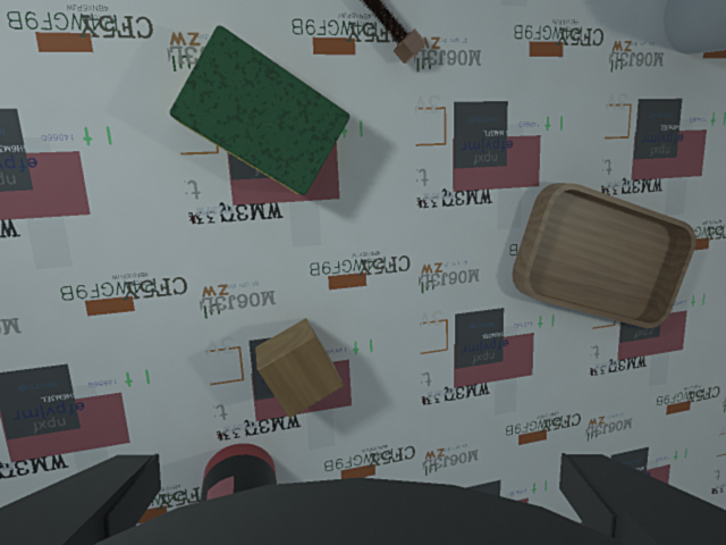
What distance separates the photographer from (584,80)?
35.9cm

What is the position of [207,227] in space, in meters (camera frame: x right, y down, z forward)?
(-0.105, -0.030, 0.312)

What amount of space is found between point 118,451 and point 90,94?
9.39 inches

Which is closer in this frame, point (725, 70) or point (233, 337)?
point (233, 337)

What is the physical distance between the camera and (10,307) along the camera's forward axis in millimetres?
293

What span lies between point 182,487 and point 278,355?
13.9 cm

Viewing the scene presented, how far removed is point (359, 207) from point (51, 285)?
0.681ft

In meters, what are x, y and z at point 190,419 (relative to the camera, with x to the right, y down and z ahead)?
(-0.125, 0.106, 0.336)

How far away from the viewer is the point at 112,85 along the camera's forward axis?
0.28 m

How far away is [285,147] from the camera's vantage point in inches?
11.06

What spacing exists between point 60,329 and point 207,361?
94 millimetres

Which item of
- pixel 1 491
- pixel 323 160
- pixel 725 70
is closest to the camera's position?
pixel 323 160

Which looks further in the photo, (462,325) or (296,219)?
(462,325)

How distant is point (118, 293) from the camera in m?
0.31

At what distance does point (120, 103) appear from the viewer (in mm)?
285

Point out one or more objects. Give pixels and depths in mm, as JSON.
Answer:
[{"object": "block", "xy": [297, 368], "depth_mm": 303}, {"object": "bolt", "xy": [398, 33], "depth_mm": 305}, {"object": "tray", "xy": [602, 256], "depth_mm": 392}, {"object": "sponge", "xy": [259, 111], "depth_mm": 273}]

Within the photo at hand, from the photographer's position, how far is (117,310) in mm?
309

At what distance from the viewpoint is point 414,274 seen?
1.168ft
